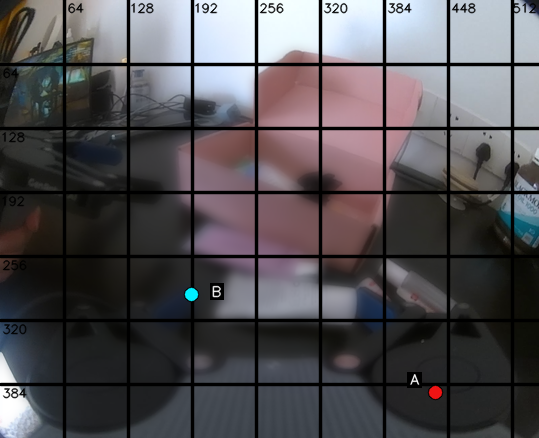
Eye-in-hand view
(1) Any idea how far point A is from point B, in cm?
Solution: 12.1
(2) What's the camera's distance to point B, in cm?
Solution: 12.8
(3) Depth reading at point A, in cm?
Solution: 3.7
